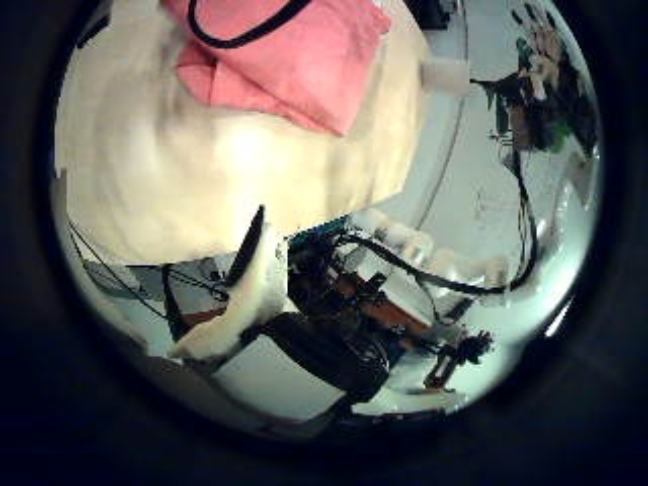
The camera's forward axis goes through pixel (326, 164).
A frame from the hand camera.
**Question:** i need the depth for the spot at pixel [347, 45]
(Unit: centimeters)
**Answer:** about 20.8 centimeters

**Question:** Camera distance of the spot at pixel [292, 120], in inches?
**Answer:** about 9.2 inches

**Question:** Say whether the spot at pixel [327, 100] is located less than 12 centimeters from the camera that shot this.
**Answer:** nope

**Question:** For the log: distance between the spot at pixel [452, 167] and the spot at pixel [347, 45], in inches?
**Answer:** about 46.2 inches

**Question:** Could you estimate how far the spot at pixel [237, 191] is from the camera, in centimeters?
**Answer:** about 22.4 centimeters

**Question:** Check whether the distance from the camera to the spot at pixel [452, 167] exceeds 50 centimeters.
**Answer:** yep

